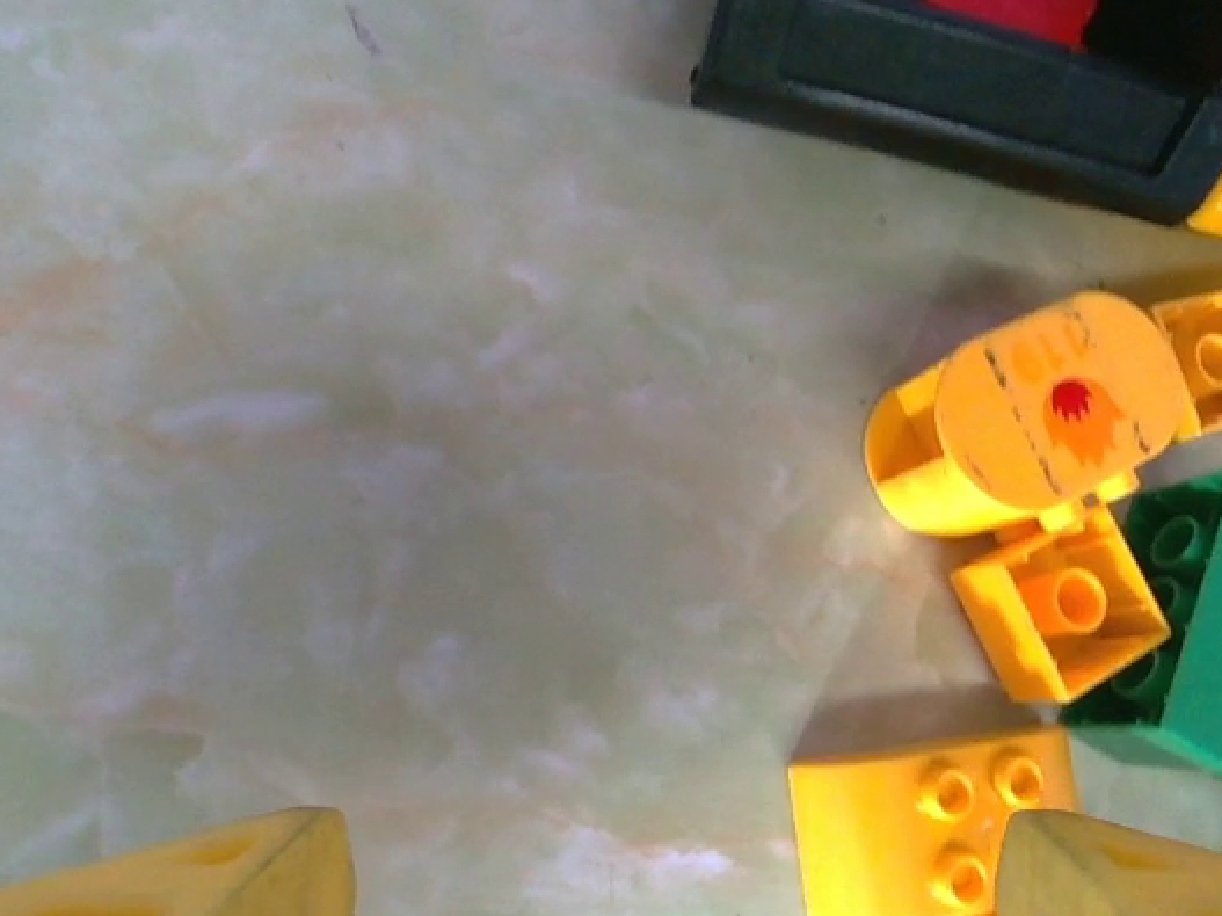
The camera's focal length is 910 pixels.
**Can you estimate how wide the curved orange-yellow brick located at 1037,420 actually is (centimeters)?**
4.3 cm

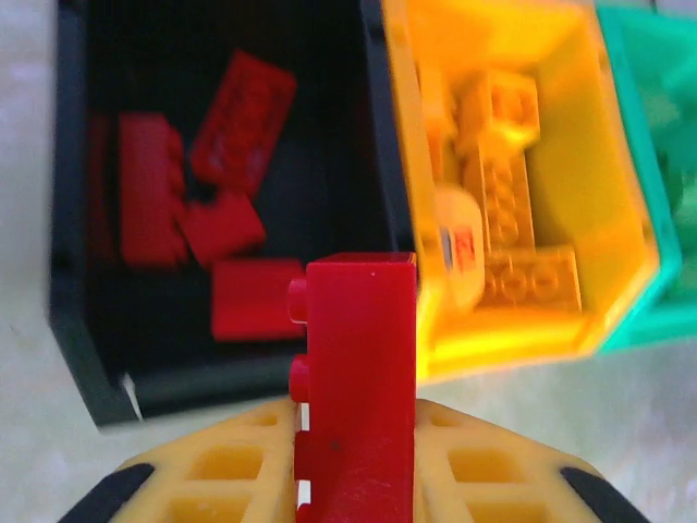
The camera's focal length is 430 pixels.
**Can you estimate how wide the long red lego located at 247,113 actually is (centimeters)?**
3.4 cm

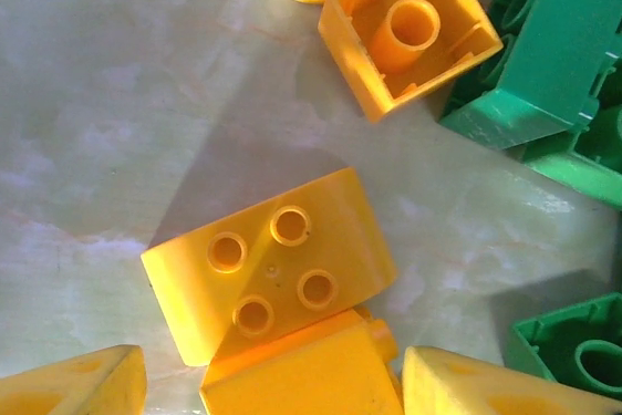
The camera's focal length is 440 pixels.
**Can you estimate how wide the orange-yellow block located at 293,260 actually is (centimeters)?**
3.1 cm

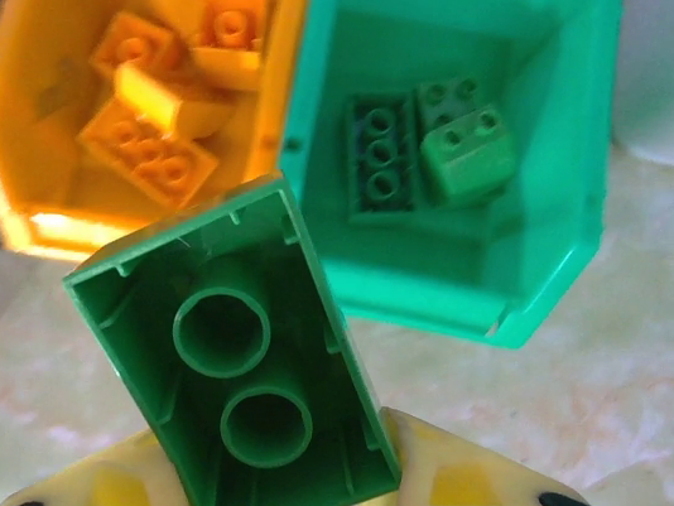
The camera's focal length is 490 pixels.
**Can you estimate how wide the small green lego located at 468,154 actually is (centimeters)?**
3.7 cm

